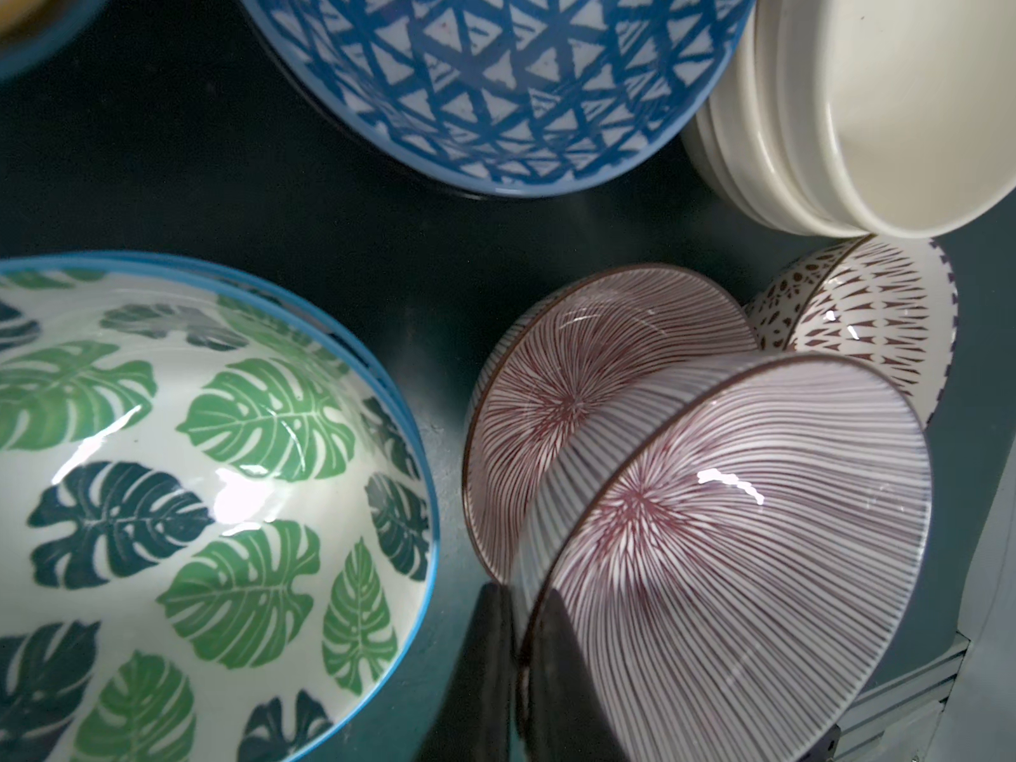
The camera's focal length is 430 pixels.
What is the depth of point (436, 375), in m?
0.168
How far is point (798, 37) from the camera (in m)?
0.100
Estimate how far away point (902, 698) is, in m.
0.414
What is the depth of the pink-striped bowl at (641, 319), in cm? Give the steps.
Physical size ≈ 9.5 cm
Opposite edges: (462, 496), (698, 275)
Size in the image = √((698 − 462)² + (496 − 275)²) = 323 px
Depth = focal length × physical size ÷ size in the image = 430 × 9.5 ÷ 323 = 12.6 cm
